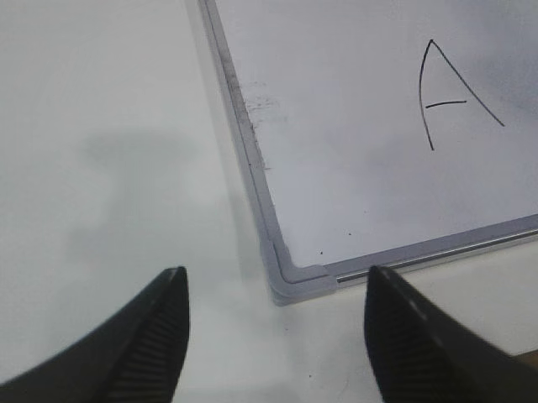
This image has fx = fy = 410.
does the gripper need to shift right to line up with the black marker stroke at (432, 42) yep
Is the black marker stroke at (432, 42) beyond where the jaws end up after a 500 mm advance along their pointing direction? nope
